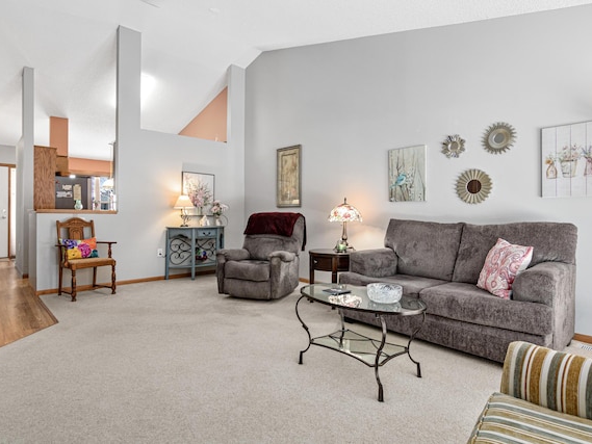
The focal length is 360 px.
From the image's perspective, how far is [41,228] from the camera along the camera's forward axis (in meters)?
4.46

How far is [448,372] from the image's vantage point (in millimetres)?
2287

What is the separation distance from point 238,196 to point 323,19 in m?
3.11

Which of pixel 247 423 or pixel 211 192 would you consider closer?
pixel 247 423

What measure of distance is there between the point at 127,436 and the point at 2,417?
698 mm

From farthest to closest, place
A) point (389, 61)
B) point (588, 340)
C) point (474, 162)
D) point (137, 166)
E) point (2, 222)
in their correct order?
point (2, 222), point (137, 166), point (389, 61), point (474, 162), point (588, 340)

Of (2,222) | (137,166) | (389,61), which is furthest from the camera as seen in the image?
(2,222)

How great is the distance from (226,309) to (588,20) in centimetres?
412

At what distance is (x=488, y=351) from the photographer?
2.38 metres

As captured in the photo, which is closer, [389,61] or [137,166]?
[389,61]

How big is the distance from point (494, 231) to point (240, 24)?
402 centimetres

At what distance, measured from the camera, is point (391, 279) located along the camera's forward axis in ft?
10.5

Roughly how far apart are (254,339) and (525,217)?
8.48 ft

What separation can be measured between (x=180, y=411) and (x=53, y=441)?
1.76 ft

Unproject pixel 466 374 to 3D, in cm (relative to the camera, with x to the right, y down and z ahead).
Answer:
(109, 97, 226)

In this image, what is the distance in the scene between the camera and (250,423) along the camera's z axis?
1.75 meters

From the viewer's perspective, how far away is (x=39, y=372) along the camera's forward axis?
7.59 feet

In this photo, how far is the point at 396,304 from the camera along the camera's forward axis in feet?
7.42

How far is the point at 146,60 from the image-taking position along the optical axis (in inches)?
222

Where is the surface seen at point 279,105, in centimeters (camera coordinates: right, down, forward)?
(-25, -180, 557)

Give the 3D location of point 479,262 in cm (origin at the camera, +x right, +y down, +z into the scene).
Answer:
(156, 35, 301)

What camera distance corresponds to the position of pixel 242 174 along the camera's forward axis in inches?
247
